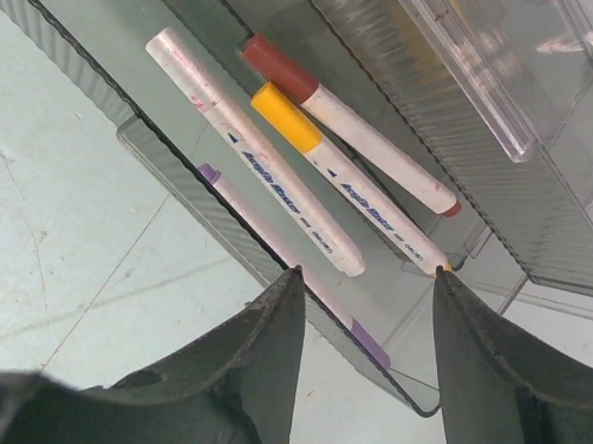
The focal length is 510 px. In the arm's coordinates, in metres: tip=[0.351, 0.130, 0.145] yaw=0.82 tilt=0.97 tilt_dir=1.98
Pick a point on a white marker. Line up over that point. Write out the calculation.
White marker: pixel (197, 84)
Spot straight below the gripper: (239, 245)
Gap right in the image ≈ -0.036 m
Gap up in the image ≈ 0.064 m
Image right, in the arm's axes = (cos(yaw), sin(yaw)) = (cos(0.82), sin(0.82)) = (0.682, 0.731)
Image up, in the arm's axes = (-sin(yaw), cos(yaw)) = (-0.731, 0.682)
Move = gap right × image right + gap up × image up = -0.036 × (0.682, 0.731) + 0.064 × (-0.731, 0.682) = (-0.071, 0.017) m
Goal = tip + move = (0.351, 0.130) + (-0.071, 0.017) = (0.280, 0.147) m
Length of the move = √((-0.071)² + 0.017²) = 0.073 m
Lined up before moving (within 0.02 m)? 0.073 ≥ 0.02, so no
